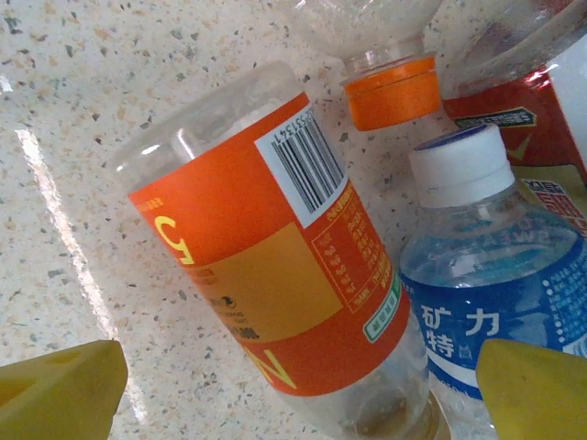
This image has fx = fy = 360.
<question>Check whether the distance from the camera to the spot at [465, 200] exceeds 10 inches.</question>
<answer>No.</answer>
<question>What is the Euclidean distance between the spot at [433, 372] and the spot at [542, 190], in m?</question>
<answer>0.080 metres.</answer>
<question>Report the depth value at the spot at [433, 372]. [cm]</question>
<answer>13.5 centimetres.</answer>
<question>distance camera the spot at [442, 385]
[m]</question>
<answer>0.135 metres.</answer>
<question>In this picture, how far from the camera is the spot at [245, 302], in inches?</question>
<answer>3.6 inches.</answer>
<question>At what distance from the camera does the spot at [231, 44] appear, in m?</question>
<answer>0.131 metres.</answer>
